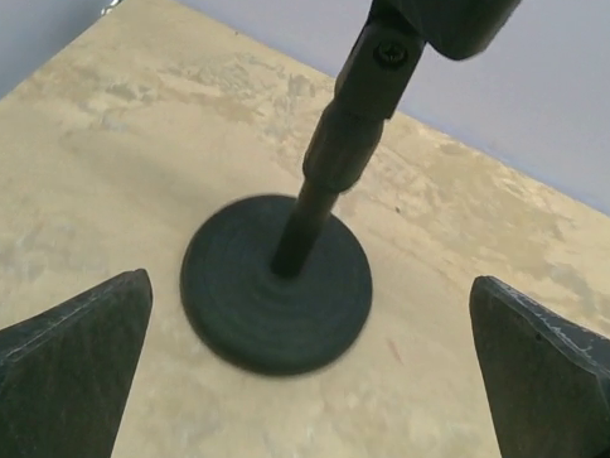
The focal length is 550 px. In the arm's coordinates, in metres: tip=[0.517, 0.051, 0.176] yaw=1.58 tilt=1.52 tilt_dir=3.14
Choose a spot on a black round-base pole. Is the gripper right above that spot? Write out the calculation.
Black round-base pole: at (279, 324)
Where the gripper would land: (228, 436)
Error right in the image: about 0.018 m
Error up in the image: about 0.053 m
Image right, in the arm's axes = (cos(yaw), sin(yaw)) = (cos(1.58), sin(1.58)) = (-0.009, 1.000)
Image up, in the arm's axes = (-sin(yaw), cos(yaw)) = (-1.000, -0.009)
Move = error right * image right + error up * image up = 0.018 * (-0.009, 1.000) + 0.053 * (-1.000, -0.009) = (-0.053, 0.018) m
Target = tip + move = (0.517, 0.051) + (-0.053, 0.018) = (0.464, 0.069) m
Length of the move = sqrt((-0.053)^2 + 0.018^2) = 0.056 m
Lined up (within 0.02 m)? 0.056 >= 0.02, so no
